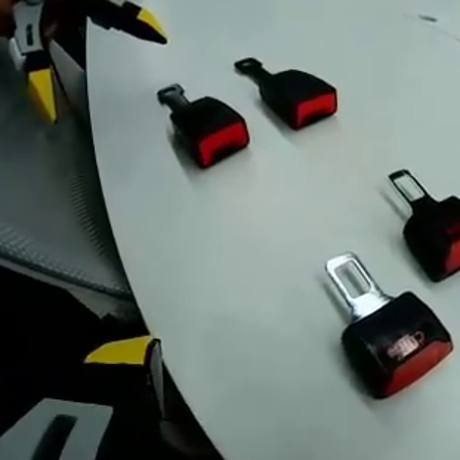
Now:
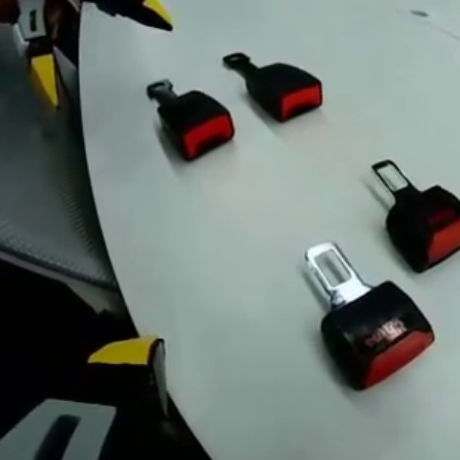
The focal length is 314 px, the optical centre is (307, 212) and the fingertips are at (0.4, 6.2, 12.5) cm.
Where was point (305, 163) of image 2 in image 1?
[321, 171]
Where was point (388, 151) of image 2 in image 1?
[402, 159]
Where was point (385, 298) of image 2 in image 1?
[405, 309]
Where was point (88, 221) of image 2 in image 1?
[99, 228]
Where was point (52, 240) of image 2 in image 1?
[60, 247]
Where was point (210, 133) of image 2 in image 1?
[225, 141]
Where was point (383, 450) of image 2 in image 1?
[400, 456]
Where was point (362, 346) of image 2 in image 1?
[384, 357]
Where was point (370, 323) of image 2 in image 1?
[391, 334]
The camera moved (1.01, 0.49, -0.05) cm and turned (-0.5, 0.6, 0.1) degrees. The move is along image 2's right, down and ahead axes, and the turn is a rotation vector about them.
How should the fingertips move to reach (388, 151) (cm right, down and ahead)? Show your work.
Same point in image 1: (402, 159)
Lens distortion: too large to triangulate
Depth by eye ≈ 27.9 cm
Right of the camera ≈ 7.4 cm
Down from the camera ≈ -5.6 cm
From the fingertips = (right, down, depth) − fingertips = (7.4, -5.6, 27.9) − (0.4, 6.2, 12.5) = (7.0, -11.8, 15.4) cm
Would the fingertips close on that exact spot? no
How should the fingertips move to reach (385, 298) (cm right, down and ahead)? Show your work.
Same point in image 1: (405, 309)
Lens distortion: too large to triangulate
Depth by eye ≈ 16.9 cm
Right of the camera ≈ 4.4 cm
Down from the camera ≈ 4.8 cm
From the fingertips = (right, down, depth) − fingertips = (4.4, 4.8, 16.9) − (0.4, 6.2, 12.5) = (4.0, -1.4, 4.4) cm
Would the fingertips close on that exact spot? no
